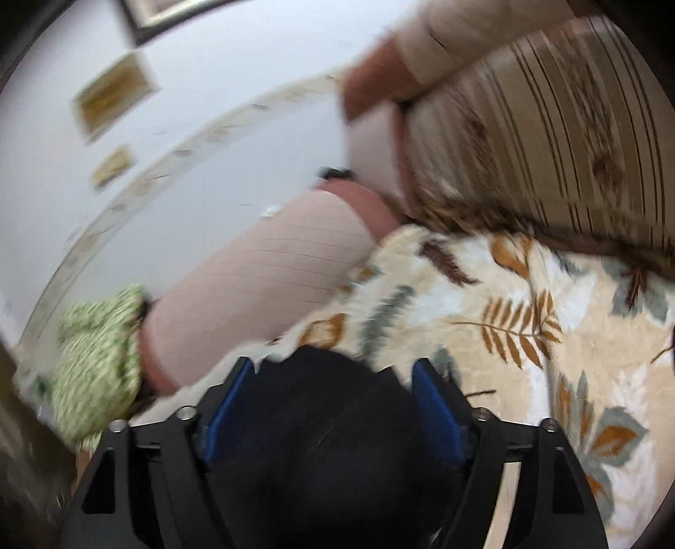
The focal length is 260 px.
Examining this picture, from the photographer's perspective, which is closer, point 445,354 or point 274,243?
point 445,354

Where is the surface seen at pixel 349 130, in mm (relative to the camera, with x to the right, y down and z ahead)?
(53, -552, 773)

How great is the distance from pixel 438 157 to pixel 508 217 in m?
0.213

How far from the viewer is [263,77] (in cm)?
66.4

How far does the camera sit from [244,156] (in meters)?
0.736

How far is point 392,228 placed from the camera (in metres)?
0.649

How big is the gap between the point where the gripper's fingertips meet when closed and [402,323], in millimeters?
269

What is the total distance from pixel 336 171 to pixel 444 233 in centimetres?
43.9

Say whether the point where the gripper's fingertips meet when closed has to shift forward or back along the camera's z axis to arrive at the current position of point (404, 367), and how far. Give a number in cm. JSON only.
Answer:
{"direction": "forward", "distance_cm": 18.8}

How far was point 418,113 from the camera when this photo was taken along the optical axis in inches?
19.36

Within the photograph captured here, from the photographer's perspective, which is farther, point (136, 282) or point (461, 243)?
point (136, 282)

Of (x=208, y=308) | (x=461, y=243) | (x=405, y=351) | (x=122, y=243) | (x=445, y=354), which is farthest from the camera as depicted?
(x=122, y=243)

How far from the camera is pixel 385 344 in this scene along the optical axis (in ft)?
1.215

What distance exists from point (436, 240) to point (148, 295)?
89.9cm

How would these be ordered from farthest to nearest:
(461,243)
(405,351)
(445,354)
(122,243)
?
(122,243), (461,243), (405,351), (445,354)

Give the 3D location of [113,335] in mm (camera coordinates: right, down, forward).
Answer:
(-582, 117, 497)

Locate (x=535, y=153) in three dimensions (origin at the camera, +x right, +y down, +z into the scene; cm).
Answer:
(32.2, -22.1, 27.6)

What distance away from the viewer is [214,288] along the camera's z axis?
22.87 inches

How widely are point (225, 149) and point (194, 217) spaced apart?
0.810ft

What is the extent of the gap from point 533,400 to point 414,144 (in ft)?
1.966

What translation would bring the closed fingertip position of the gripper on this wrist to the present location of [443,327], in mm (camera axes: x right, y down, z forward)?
(140, 11, 182)

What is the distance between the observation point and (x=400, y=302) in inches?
16.88

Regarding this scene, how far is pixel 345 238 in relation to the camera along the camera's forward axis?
61.3 centimetres

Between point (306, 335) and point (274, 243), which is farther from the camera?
point (274, 243)

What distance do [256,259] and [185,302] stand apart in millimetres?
217

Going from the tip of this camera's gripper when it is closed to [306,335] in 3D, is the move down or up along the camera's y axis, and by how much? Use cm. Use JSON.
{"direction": "down", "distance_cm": 5.0}

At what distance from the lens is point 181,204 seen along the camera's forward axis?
0.708 meters
